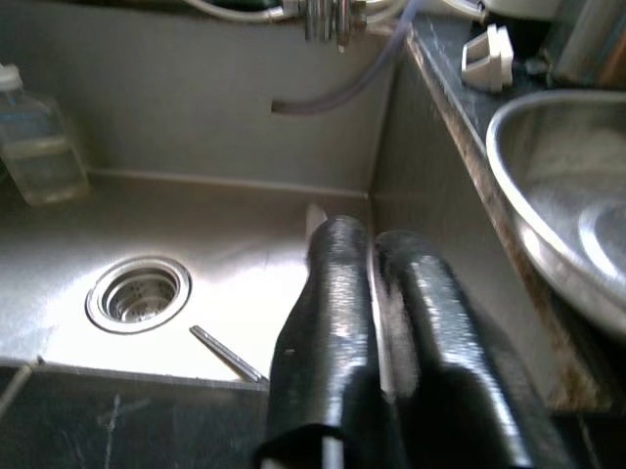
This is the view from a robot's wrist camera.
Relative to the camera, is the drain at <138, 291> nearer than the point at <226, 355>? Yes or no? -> No
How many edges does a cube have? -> Twelve edges
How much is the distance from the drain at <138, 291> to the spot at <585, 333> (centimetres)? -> The distance is about 43 cm.
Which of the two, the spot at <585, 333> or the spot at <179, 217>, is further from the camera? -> The spot at <179, 217>.
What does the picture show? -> A dark two-fingered gripper reaches over a metal sink that has a clear bottle and a thin metal object in it, with a metal bowl on the counter beside it.
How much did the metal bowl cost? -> Can't tell from the photo.
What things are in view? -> Sink, drain, bottle, hose, metal bowl, gripper, thin metal object
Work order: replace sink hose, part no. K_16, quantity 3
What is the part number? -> The part number is K_16.
